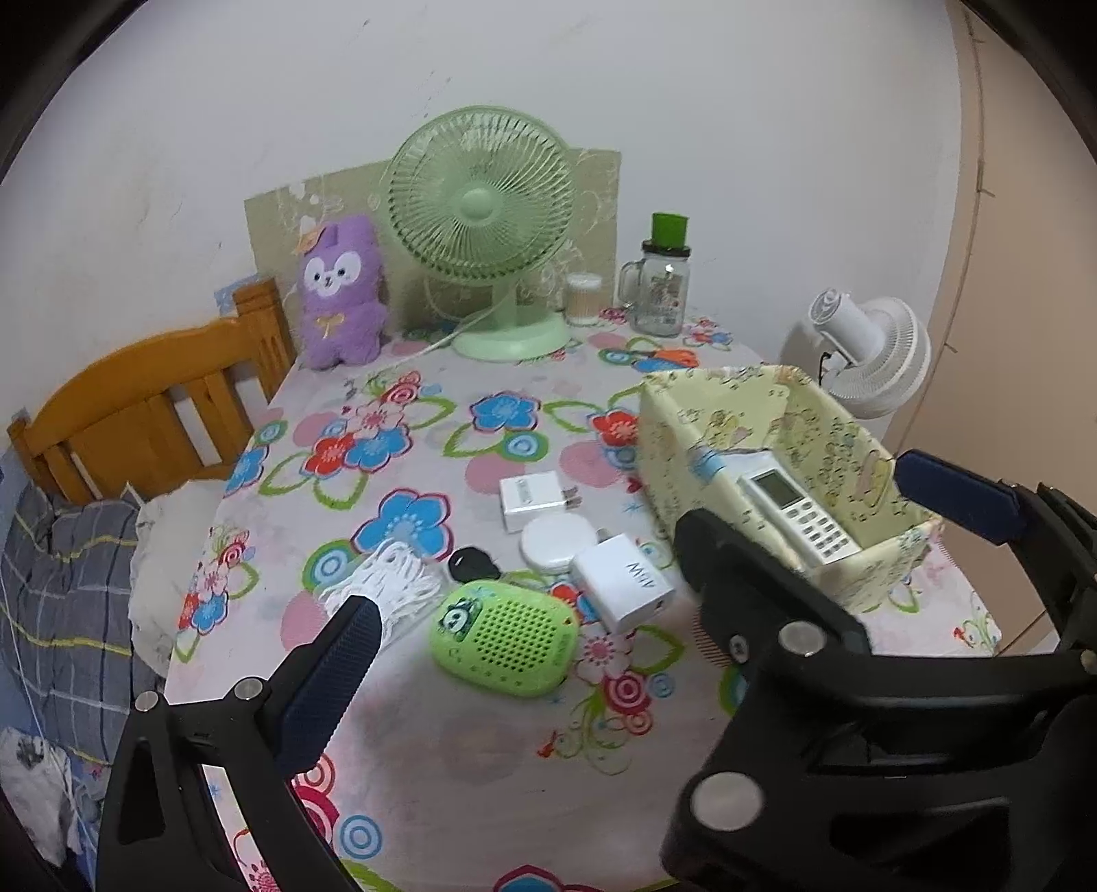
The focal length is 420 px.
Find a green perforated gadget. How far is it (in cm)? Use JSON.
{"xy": [500, 636], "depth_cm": 24.5}
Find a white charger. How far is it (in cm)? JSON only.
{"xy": [626, 589], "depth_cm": 25.0}
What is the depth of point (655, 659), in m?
0.24
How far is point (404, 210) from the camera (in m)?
0.37
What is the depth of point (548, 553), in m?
0.28
